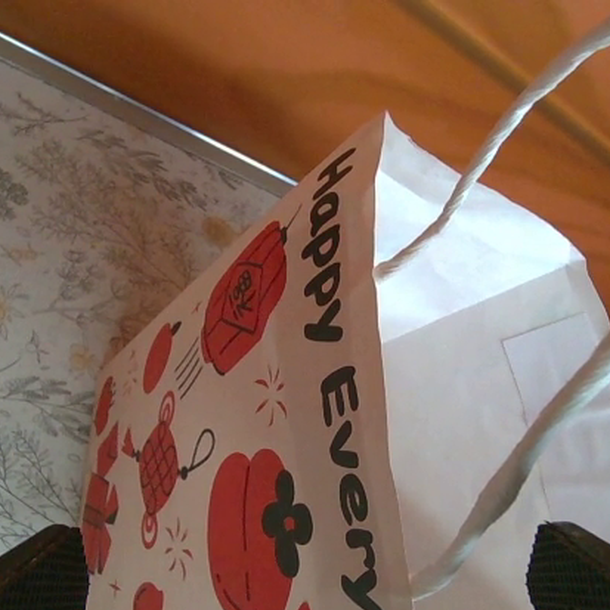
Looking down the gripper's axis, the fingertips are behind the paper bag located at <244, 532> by 69 mm.
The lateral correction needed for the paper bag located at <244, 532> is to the left.
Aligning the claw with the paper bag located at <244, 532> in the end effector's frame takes 20 mm to the left and 62 mm down.
